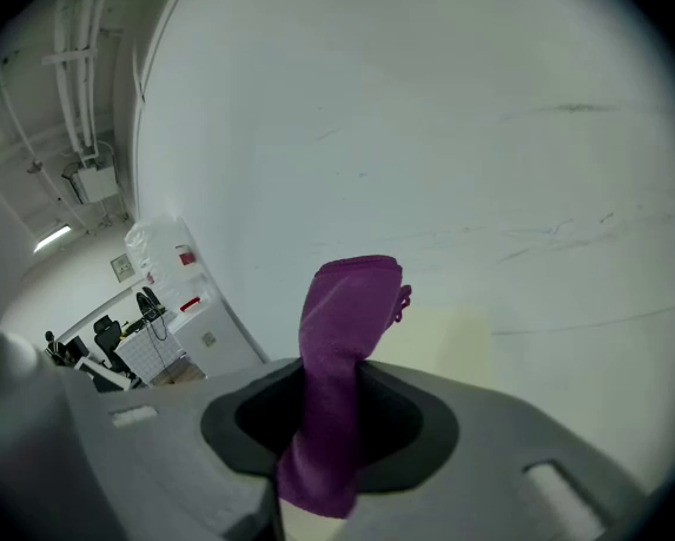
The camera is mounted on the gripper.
Find the real distance, not the image one, between point (246, 295) and point (289, 364). Report lengths in cm. approx 61.9 centimeters
Measure the cloth at (353, 299) to point (465, 284), straight line. Report lengths in cm. My estimate is 21.7 centimeters.
Depth check: is point (246, 295) in front of the cloth at (353, 299) from the camera's point of view? Answer yes or no. no
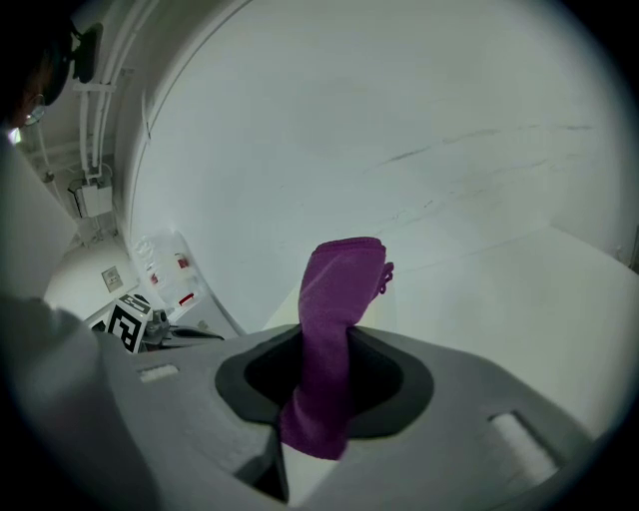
Find the real distance, not the image one, between the cloth at (334, 328) and point (256, 228). Report lengths in cm. approx 51.9 centimeters
Measure point (381, 163) to point (217, 210), straight line. Report lengths in cm. My estimate is 64.8 centimeters.
Depth check: is point (258, 304) in front of the cloth at (334, 328) from the camera's point of view? Answer yes or no. no
